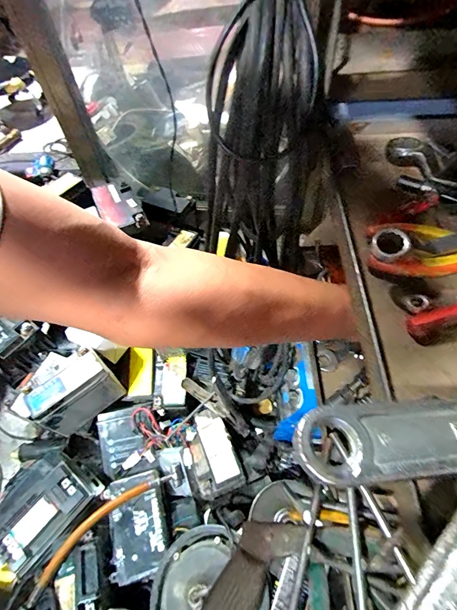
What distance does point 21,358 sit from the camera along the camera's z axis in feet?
2.257

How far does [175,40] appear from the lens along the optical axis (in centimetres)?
144.6

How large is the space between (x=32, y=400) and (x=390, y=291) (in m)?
0.564

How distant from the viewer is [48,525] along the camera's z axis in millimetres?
553

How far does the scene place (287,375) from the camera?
22.61 inches

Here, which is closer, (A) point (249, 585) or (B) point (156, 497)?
(A) point (249, 585)

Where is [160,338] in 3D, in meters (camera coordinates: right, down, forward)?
(-0.054, 0.026, 0.262)

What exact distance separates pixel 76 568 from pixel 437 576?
56.5 cm

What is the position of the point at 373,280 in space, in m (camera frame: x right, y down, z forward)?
(0.116, -0.019, 0.265)

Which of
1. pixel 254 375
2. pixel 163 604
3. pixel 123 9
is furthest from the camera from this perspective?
pixel 123 9

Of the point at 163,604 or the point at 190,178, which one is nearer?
the point at 163,604

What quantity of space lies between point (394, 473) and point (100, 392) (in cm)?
56.5

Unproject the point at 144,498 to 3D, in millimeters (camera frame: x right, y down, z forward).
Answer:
(-146, 338, 580)

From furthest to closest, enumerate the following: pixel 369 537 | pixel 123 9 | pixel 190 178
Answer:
1. pixel 123 9
2. pixel 190 178
3. pixel 369 537

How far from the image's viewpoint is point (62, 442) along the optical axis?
0.674 m

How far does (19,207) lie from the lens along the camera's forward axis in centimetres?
19.1

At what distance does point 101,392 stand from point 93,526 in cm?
21.3

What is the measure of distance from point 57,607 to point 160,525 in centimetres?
16.8

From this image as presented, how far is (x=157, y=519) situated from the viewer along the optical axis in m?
0.567

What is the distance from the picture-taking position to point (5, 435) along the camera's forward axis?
736 mm

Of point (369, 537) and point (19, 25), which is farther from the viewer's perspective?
point (19, 25)

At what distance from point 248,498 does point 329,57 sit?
667 mm

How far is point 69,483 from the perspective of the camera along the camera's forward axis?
57.1 cm
